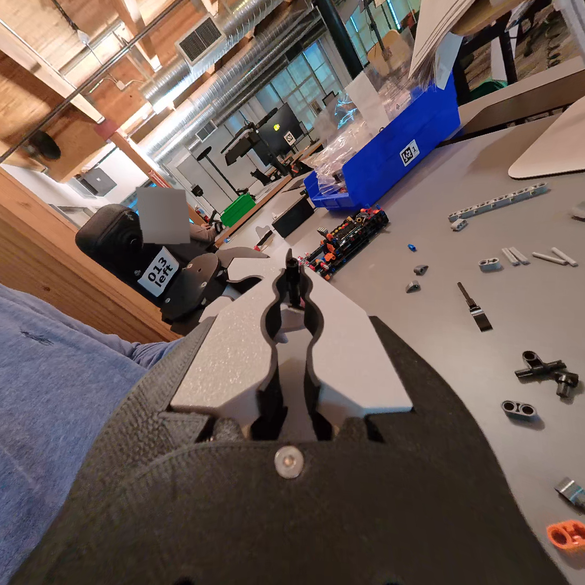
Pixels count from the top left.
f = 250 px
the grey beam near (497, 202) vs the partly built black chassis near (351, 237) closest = the grey beam
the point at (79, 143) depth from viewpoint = 4.084 m
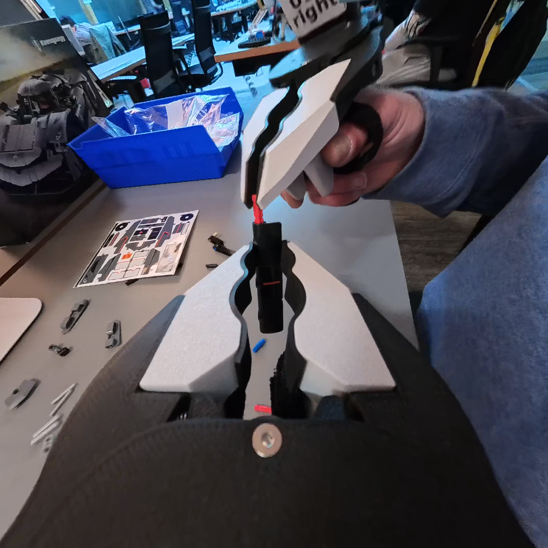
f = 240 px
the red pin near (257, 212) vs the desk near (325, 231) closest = the red pin
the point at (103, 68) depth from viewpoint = 2.144 m
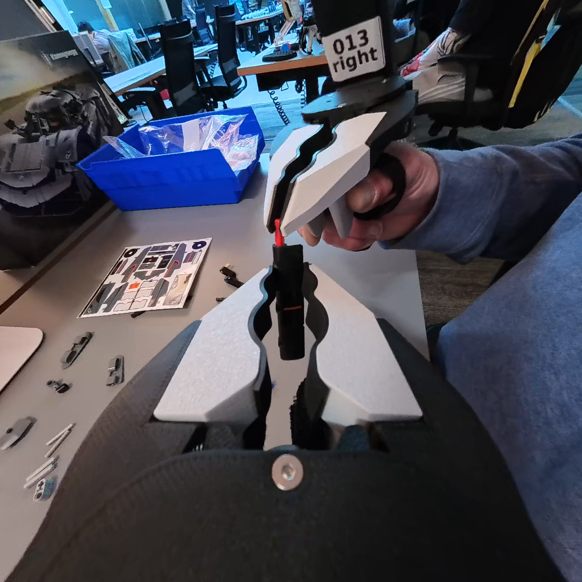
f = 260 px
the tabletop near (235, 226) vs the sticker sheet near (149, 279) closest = the sticker sheet
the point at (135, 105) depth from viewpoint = 1.973 m
